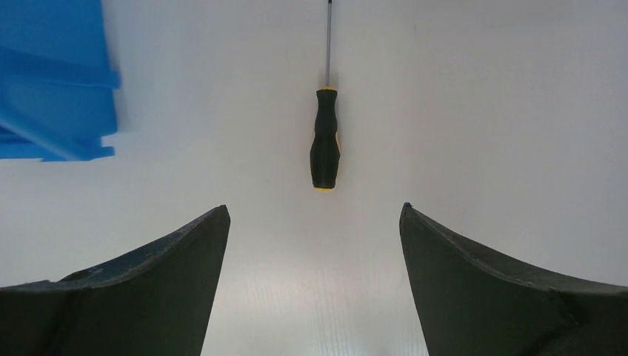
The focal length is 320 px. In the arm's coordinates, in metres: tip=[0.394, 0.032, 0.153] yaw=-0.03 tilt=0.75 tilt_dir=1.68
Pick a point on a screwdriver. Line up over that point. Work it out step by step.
Screwdriver: at (326, 150)
Where the gripper would land: (332, 177)
Error right in the image ≈ -0.005 m
Error up in the image ≈ 0.023 m
Image right, in the arm's axes = (cos(yaw), sin(yaw)) = (cos(-0.03), sin(-0.03)) = (1.000, -0.030)
Image up, in the arm's axes = (-sin(yaw), cos(yaw)) = (0.030, 1.000)
Move = error right · image right + error up · image up = -0.005 · (1.000, -0.030) + 0.023 · (0.030, 1.000) = (-0.004, 0.023) m
New position = tip + move = (0.394, 0.032) + (-0.004, 0.023) = (0.390, 0.055) m
Distance to move = √((-0.004)² + 0.023²) = 0.023 m
Lined up before moving (within 0.02 m)? 0.023 ≥ 0.02, so no
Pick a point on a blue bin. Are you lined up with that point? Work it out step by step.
Blue bin: at (59, 81)
Where the gripper would land: (332, 177)
Error right in the image ≈ -0.192 m
Error up in the image ≈ 0.074 m
Image right, in the arm's axes = (cos(yaw), sin(yaw)) = (cos(-0.03), sin(-0.03)) = (1.000, -0.030)
Image up, in the arm's axes = (-sin(yaw), cos(yaw)) = (0.030, 1.000)
Move = error right · image right + error up · image up = -0.192 · (1.000, -0.030) + 0.074 · (0.030, 1.000) = (-0.190, 0.080) m
New position = tip + move = (0.394, 0.032) + (-0.190, 0.080) = (0.204, 0.112) m
Distance to move = √((-0.190)² + 0.080²) = 0.206 m
Lined up (within 0.02 m)? 0.206 ≥ 0.02, so no
